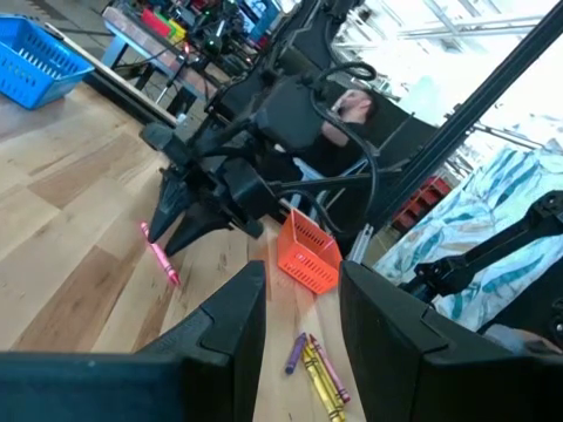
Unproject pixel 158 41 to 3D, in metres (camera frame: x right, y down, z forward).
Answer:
(-0.516, -0.712, 1.581)

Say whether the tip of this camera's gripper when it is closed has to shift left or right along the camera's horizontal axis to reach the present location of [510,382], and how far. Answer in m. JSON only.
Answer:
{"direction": "right", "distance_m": 0.018}

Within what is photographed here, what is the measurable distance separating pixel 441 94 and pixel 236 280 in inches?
171.94

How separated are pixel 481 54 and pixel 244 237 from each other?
4.05 meters

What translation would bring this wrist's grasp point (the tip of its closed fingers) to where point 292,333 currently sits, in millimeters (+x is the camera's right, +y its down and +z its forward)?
(6, 136, 372)

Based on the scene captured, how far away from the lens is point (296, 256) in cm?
60.1

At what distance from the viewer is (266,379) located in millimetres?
379

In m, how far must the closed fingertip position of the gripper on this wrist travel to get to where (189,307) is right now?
0.30

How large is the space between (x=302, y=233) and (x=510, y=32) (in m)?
3.90

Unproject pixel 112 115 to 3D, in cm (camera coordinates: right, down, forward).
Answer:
(-28.6, -16.1, 63.3)

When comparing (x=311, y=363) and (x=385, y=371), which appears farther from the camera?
(x=311, y=363)

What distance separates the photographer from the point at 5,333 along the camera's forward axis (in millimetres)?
237

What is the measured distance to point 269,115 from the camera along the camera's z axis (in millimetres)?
359

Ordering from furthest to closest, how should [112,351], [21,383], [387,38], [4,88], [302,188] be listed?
1. [387,38]
2. [302,188]
3. [4,88]
4. [112,351]
5. [21,383]

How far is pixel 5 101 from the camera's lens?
44.3 cm

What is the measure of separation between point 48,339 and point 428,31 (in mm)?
4532

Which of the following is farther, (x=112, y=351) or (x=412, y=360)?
(x=112, y=351)

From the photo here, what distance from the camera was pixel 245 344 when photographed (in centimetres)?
6.5

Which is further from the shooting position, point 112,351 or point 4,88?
point 4,88

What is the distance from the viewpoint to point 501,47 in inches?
142.79

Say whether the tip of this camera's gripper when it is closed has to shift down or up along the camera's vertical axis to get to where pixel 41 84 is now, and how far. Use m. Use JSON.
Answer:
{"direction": "up", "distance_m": 0.171}

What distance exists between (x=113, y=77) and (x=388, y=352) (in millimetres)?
801

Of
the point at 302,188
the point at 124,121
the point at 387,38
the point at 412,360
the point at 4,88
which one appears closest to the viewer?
the point at 412,360

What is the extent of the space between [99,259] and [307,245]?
44.0 cm

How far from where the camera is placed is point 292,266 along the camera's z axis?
0.61 m

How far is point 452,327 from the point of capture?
0.219 ft

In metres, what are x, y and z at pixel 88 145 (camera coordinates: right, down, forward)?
(-0.258, -0.087, 0.500)
